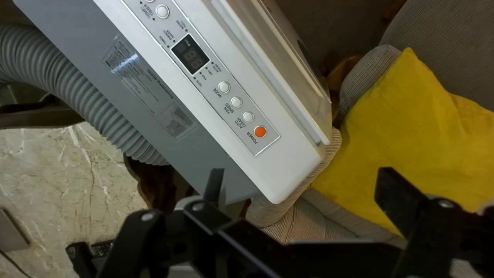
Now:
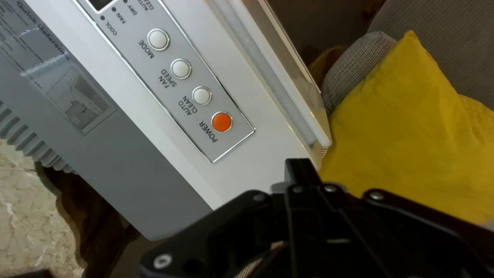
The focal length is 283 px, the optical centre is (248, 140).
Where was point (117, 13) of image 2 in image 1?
[202, 75]
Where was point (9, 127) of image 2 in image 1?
[114, 133]
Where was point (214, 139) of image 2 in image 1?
[256, 141]
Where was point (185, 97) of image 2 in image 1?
[238, 118]
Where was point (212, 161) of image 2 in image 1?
[254, 155]
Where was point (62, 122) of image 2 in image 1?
[164, 133]
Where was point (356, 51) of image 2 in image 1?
[367, 63]
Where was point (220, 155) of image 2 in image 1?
[259, 151]
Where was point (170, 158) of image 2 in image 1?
[229, 153]
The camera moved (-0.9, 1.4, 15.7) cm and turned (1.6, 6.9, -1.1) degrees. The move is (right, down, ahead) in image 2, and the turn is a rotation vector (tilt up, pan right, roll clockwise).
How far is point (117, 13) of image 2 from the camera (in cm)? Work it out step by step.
In image 1: (202, 75)
Lens distortion: small
With the camera's turn undone = (202, 75) rotated by (-1.6, -6.9, 1.1) degrees = (168, 80)
Parallax in y = 80 − 13 = 67 px
Pixels from centre = 80 − 140 = -60 px
Depth = (focal length × move down − pixels from centre × move ahead) / parallax = (283 × 1.4 − (-60) × 15.7) / 67 = (396.2 − (-942)) / 67 = 1338.2 / 67 = 20.0 cm
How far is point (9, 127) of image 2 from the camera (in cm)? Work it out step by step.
In image 1: (114, 133)
Lens distortion: small
With the camera's turn undone = (114, 133) rotated by (-1.6, -6.9, 1.1) degrees = (70, 138)
Parallax in x = 70 − 9 = 61 px
Pixels from centre = 70 − 248 = -178 px
Depth = (focal length × move right − pixels from centre × move ahead) / parallax = (283 × (-0.9) − (-178) × 15.7) / 61 = (-254.7 − (-2794.6)) / 61 = 2539.9 / 61 = 41.6 cm
